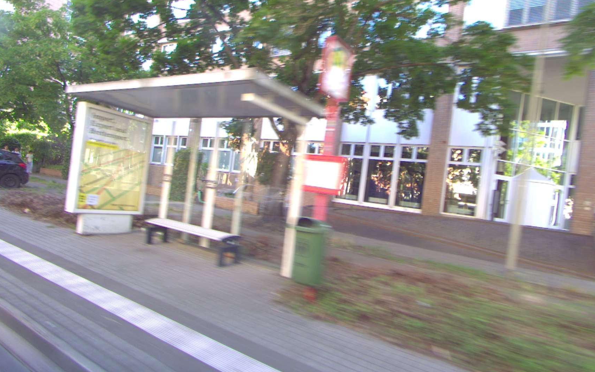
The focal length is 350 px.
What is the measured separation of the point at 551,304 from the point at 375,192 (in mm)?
13753

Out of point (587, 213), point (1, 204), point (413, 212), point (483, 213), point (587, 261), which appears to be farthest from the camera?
point (413, 212)

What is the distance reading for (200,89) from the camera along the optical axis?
4475 millimetres

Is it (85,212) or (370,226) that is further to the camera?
(370,226)

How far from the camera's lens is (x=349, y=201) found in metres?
18.0

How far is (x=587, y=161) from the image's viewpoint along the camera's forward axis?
40.7 feet

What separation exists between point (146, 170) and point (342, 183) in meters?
4.83

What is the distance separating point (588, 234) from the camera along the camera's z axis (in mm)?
12157

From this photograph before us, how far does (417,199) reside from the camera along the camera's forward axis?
17600 millimetres

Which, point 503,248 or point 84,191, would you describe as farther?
point 503,248

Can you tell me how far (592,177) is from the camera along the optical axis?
1227 centimetres

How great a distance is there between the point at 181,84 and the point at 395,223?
36.8ft

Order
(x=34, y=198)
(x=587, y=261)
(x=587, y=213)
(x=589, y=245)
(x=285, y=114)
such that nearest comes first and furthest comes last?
1. (x=285, y=114)
2. (x=34, y=198)
3. (x=587, y=261)
4. (x=589, y=245)
5. (x=587, y=213)

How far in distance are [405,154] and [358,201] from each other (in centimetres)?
447

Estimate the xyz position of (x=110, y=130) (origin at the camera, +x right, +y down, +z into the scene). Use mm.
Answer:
(-3451, -982, 6529)

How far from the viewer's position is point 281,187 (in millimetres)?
9933

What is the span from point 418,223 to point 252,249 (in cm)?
913

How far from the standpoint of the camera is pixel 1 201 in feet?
29.7

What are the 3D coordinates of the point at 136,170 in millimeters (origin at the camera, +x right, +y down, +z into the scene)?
(-3201, -304, 6997)

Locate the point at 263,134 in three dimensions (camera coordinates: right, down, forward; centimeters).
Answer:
(-204, -304, 2146)

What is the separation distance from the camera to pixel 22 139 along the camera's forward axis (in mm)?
32531

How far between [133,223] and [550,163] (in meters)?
19.8

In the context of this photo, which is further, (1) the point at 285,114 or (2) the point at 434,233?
(2) the point at 434,233
